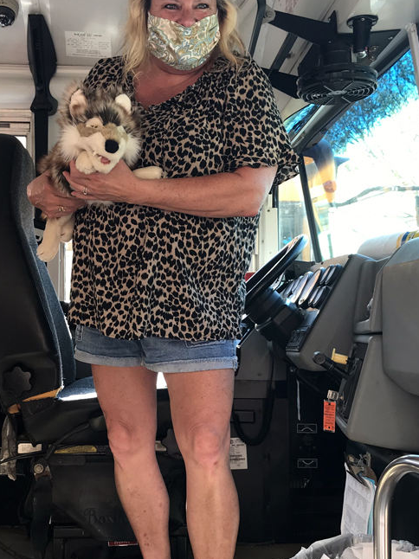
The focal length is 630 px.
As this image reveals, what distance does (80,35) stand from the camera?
10.8ft

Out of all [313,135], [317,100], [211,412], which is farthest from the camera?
[313,135]

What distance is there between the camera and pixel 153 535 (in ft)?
5.11

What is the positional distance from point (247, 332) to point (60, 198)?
90 centimetres

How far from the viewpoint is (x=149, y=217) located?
146cm

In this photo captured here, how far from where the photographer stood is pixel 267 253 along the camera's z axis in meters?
3.83

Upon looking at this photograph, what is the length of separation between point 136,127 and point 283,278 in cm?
140

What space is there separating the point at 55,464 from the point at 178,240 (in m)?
0.82

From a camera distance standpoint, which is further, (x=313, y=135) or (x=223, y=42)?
(x=313, y=135)

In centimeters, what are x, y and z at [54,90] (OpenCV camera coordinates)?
(-86, -105, 349)

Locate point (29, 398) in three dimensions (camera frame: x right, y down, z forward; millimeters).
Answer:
(-502, 331, 1709)

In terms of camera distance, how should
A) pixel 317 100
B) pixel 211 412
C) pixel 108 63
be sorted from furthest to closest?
1. pixel 317 100
2. pixel 108 63
3. pixel 211 412

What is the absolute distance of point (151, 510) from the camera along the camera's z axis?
155 cm

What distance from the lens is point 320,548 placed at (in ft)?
4.01

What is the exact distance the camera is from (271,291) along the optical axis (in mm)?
1984

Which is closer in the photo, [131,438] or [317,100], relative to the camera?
[131,438]

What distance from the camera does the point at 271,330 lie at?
1.98m

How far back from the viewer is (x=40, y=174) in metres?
1.63

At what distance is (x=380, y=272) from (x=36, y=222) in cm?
114

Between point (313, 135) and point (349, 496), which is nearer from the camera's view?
point (349, 496)

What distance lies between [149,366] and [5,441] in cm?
67

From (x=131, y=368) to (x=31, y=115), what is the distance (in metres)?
2.50

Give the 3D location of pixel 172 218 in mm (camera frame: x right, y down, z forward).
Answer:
(-86, -140, 1456)
